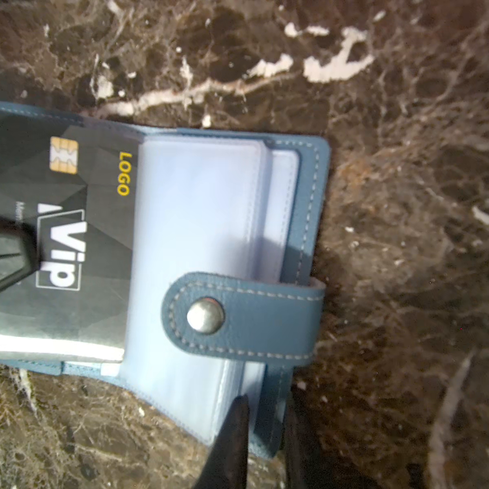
In the wrist camera image, the vertical offset of the card holder at (x=271, y=299) from the gripper's pointing line is 0.043 m up.
In the wrist camera image, the vertical offset of the black VIP credit card at (x=51, y=172) from the gripper's pointing line is 0.067 m up.
The left-right offset of the card holder at (x=271, y=299) with respect to the end effector is 0.003 m to the right.
